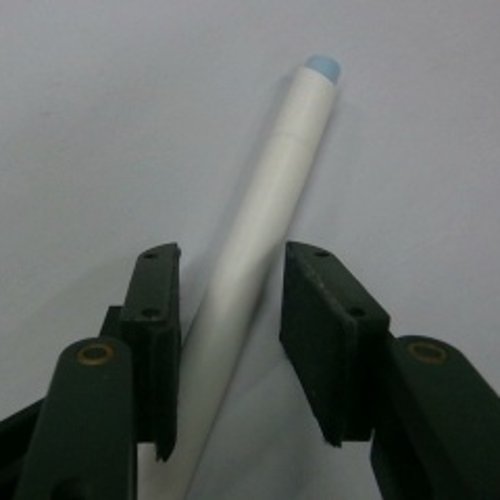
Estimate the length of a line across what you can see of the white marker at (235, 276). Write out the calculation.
Physical size ≈ 1.1 cm
Edge pixels: (216, 269), (260, 286)
Size in pixels = √((260 − 216)² + (286 − 269)²) = 47 px
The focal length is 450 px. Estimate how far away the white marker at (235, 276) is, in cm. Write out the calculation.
Depth = focal length × physical size ÷ size in pixels = 450 × 1.1 ÷ 47 = 10.5 cm
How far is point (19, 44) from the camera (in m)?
0.140
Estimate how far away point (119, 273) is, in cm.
11.6
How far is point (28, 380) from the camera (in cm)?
10.7
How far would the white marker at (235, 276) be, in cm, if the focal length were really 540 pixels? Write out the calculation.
Depth = focal length × physical size ÷ size in pixels = 540 × 1.1 ÷ 47 = 12.6 cm
